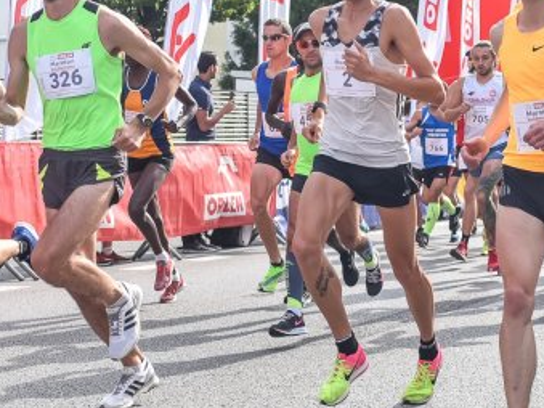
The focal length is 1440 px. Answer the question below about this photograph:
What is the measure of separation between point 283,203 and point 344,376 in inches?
379

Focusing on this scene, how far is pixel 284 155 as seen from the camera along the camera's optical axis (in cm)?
1146

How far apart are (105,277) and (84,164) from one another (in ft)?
1.79

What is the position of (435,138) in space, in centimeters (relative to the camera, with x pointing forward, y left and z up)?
(1581, -180, 72)

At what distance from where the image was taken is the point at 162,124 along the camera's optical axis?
11.6m

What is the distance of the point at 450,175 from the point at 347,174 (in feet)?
36.1

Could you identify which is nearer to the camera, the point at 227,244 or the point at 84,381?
the point at 84,381

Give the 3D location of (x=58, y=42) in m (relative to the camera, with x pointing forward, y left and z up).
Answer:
(6.41, 0.94, 0.71)

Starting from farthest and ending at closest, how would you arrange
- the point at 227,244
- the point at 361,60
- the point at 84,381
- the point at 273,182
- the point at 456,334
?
the point at 227,244, the point at 273,182, the point at 456,334, the point at 84,381, the point at 361,60

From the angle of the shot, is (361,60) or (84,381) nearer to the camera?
(361,60)

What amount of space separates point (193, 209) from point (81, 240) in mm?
10191

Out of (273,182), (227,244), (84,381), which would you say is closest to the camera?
(84,381)

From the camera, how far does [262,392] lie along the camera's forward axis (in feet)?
23.2

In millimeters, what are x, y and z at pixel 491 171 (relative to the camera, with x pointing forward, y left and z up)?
(10618, -1629, 243)

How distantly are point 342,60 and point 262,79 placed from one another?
540 cm

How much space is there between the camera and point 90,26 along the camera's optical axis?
6.41m

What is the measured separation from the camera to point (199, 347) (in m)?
8.71

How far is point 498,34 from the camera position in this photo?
611 centimetres

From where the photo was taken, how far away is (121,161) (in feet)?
21.3

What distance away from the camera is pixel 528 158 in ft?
18.8

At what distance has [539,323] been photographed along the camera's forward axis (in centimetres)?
985

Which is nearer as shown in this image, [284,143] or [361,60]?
[361,60]

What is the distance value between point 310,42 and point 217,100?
862 inches
